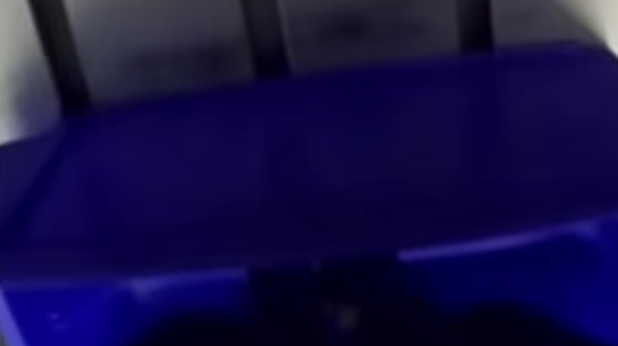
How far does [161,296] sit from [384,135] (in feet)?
0.312

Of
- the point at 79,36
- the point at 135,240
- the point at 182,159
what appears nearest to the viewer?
the point at 135,240

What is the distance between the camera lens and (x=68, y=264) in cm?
11.0

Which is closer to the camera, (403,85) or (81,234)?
(81,234)

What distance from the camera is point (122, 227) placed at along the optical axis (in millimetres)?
118

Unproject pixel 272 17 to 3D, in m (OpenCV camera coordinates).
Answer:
(-0.008, -0.037, 0.168)

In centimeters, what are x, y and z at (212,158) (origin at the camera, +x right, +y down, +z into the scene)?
(-1.8, -0.3, 13.6)

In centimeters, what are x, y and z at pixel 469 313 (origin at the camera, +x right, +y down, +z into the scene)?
(3.2, 2.7, 13.6)

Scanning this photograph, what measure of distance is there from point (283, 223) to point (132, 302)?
10.2 cm

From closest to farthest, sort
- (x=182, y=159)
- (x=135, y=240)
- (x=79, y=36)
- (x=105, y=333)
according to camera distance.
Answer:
(x=135, y=240)
(x=182, y=159)
(x=79, y=36)
(x=105, y=333)

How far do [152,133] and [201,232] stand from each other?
0.141ft

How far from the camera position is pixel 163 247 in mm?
111

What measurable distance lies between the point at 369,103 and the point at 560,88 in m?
0.041

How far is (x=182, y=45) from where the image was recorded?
0.548 ft

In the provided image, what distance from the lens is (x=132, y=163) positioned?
13.8 centimetres

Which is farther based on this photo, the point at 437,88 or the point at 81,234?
the point at 437,88

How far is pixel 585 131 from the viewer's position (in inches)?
4.99

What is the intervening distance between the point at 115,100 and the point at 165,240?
71 mm

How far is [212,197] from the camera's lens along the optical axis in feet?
0.402

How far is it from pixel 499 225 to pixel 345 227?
0.024m

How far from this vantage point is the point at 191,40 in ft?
0.546

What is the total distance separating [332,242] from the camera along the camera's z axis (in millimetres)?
107

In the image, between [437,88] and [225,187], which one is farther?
[437,88]
